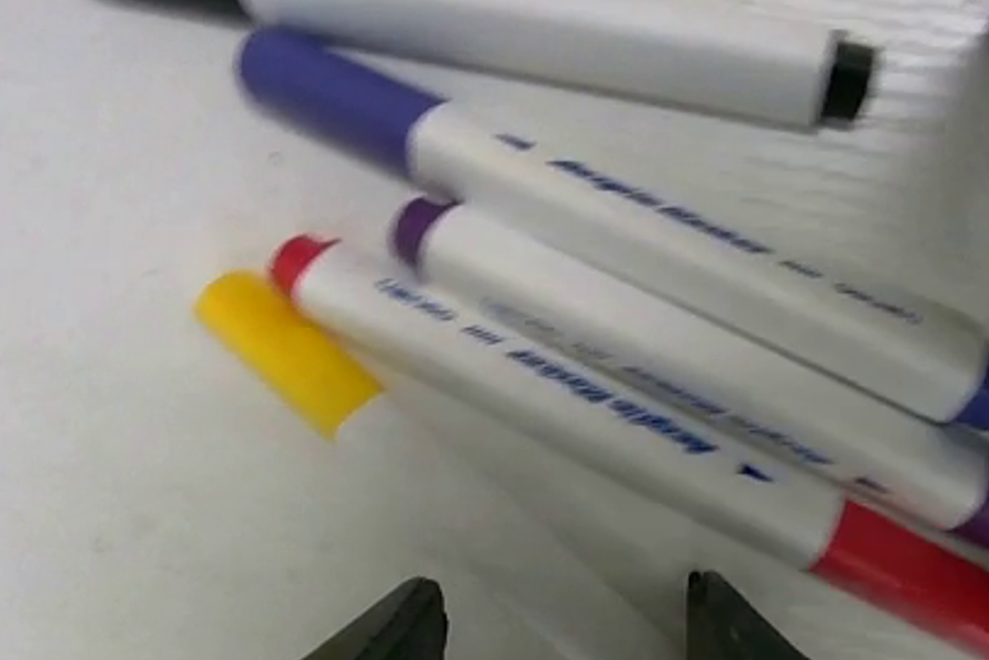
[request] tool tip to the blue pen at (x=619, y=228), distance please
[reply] 0.056m
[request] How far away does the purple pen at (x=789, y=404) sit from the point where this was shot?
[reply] 0.135m
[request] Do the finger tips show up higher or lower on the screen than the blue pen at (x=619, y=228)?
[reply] Lower
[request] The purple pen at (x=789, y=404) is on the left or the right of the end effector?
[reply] Right
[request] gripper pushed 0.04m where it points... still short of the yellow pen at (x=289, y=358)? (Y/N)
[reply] N
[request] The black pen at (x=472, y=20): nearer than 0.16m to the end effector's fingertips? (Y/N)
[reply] Y
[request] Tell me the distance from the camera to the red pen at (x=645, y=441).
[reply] 0.141m
